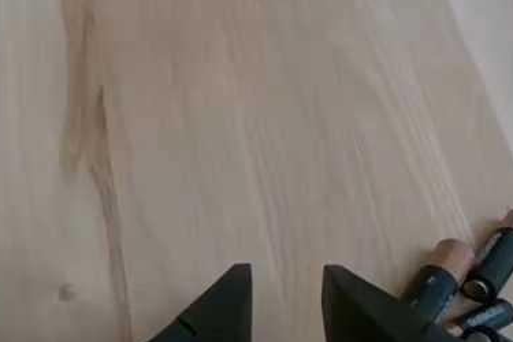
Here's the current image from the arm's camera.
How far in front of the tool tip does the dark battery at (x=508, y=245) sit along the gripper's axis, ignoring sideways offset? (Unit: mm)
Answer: 56 millimetres
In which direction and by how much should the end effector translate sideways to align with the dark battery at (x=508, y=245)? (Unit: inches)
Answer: Right 3.5 inches
